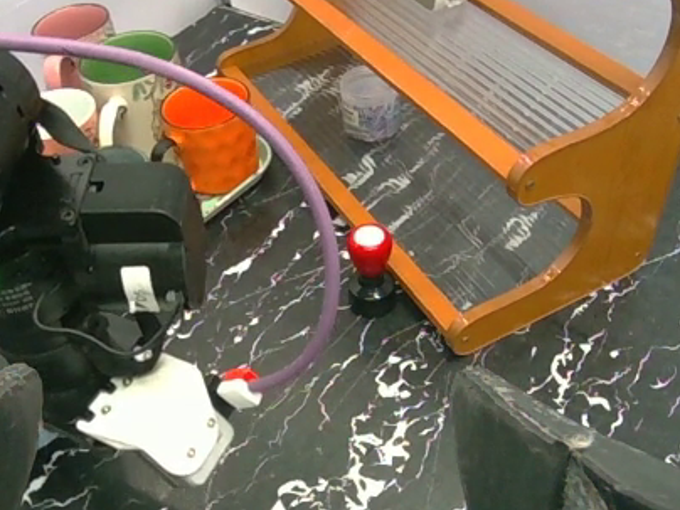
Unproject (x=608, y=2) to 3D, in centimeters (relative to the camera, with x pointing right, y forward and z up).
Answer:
(25.6, 73.7, 24.2)

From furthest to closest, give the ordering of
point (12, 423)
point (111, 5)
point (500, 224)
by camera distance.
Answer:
1. point (111, 5)
2. point (500, 224)
3. point (12, 423)

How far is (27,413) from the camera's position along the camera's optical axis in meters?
0.14

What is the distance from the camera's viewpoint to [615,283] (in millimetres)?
620

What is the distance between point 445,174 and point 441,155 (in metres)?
0.03

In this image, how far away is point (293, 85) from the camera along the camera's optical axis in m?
0.87

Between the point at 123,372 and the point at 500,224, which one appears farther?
the point at 500,224

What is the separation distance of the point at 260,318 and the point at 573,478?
0.54m

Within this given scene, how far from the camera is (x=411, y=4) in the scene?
68.3 centimetres

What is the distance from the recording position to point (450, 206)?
0.70m

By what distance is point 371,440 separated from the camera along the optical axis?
0.53m

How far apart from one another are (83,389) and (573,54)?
43.0 centimetres

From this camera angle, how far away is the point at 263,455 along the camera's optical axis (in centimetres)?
52.7

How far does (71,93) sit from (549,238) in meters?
0.47

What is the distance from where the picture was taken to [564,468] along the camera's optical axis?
0.09 metres

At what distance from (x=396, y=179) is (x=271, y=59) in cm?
26.1

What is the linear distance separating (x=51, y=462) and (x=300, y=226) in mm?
307

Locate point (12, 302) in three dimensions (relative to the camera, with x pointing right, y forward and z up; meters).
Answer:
(-0.157, 0.337, -0.022)

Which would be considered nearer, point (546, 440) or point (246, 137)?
point (546, 440)

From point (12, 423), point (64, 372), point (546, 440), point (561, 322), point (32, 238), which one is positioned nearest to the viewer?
point (546, 440)

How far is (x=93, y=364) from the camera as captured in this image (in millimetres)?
384

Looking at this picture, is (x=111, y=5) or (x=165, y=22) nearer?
(x=111, y=5)

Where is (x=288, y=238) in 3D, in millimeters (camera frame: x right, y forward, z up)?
(-50, 689, 15)
